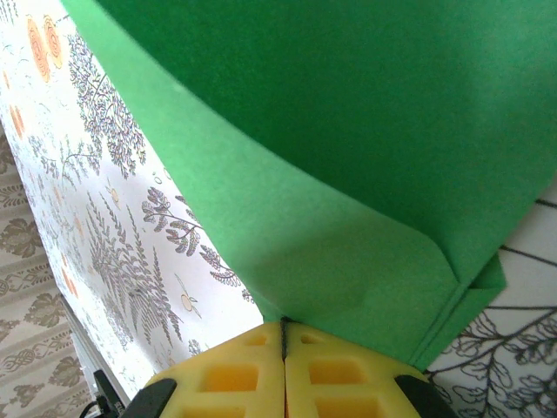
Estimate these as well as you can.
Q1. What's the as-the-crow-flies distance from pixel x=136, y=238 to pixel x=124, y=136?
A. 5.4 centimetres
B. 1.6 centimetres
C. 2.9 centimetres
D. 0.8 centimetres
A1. A

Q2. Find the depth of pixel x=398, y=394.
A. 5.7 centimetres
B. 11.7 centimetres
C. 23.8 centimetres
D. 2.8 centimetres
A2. A

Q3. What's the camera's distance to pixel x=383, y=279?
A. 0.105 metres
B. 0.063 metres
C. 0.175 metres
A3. B

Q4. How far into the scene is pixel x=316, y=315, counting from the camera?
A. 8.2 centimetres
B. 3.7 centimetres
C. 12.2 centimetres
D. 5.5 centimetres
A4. A

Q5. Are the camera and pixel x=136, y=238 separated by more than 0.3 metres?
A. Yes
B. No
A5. B

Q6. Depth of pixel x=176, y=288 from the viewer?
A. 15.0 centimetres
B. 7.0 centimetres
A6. A

